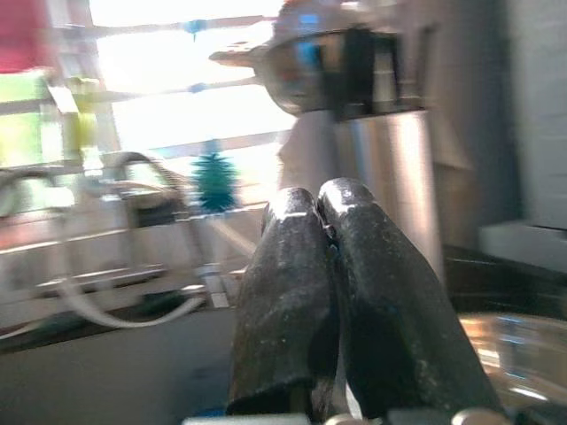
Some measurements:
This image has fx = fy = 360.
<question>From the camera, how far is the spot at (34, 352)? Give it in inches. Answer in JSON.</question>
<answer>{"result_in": 20}</answer>
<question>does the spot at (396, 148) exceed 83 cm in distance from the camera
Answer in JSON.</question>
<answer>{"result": false}</answer>
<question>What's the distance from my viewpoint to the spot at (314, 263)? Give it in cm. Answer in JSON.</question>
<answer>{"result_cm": 6}</answer>
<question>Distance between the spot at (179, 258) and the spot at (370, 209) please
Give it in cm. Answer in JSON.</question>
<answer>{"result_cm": 52}</answer>
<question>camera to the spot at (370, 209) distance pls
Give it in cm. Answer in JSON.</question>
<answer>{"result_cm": 7}</answer>
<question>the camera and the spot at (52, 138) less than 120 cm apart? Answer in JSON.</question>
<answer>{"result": true}</answer>
